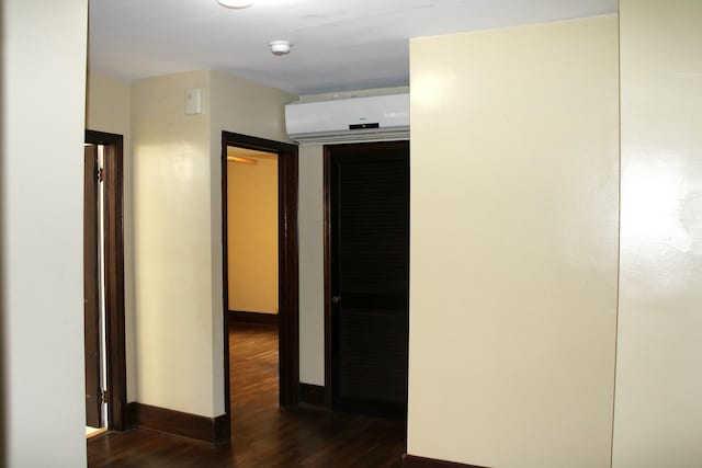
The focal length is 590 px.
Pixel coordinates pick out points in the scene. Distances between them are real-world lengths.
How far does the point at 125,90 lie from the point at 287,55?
1.41m

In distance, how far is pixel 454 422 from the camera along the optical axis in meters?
3.27

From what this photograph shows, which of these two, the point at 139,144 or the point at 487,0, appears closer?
the point at 487,0

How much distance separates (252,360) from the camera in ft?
20.6

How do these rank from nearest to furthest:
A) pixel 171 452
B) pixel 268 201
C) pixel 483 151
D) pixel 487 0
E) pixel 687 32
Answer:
1. pixel 687 32
2. pixel 487 0
3. pixel 483 151
4. pixel 171 452
5. pixel 268 201

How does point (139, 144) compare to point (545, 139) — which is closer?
point (545, 139)

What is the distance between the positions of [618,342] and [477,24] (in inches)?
67.0

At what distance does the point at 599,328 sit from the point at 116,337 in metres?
3.17

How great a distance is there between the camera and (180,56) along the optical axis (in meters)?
3.63

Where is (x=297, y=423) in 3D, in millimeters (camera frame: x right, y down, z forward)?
(-392, 1397, 4371)

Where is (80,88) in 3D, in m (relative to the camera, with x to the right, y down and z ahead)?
(-0.78, -0.42, 1.70)

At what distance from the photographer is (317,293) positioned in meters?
4.74

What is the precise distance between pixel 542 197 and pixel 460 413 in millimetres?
1252

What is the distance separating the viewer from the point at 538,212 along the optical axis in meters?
3.07

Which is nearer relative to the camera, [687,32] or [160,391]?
[687,32]

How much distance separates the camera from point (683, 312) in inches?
91.3

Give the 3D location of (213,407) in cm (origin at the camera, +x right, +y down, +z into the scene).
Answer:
(-92, 116, 397)

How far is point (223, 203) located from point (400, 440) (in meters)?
2.02

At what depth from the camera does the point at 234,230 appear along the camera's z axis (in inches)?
334

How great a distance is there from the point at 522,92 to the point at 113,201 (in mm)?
2847

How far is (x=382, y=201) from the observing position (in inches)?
175

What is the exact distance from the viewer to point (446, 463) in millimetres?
3285

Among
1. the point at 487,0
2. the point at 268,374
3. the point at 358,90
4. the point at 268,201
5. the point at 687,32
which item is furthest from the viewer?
the point at 268,201
